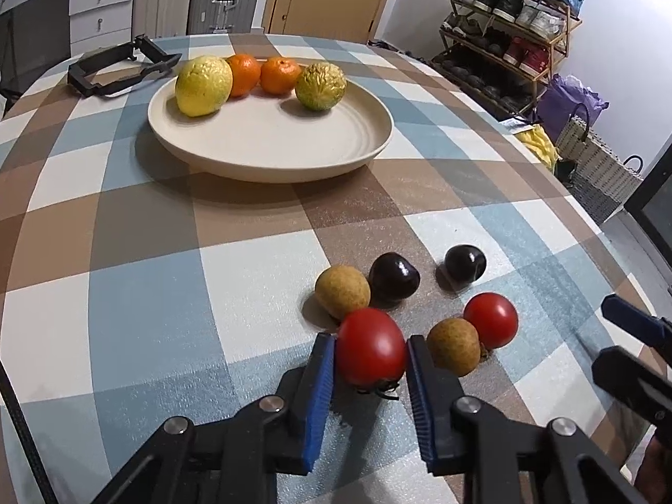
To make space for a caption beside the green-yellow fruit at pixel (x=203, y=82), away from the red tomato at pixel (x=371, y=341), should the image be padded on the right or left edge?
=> left
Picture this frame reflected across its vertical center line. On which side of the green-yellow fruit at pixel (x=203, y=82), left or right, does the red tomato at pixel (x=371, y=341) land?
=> left
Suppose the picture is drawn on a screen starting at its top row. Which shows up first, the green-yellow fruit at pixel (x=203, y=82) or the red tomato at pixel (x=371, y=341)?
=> the green-yellow fruit
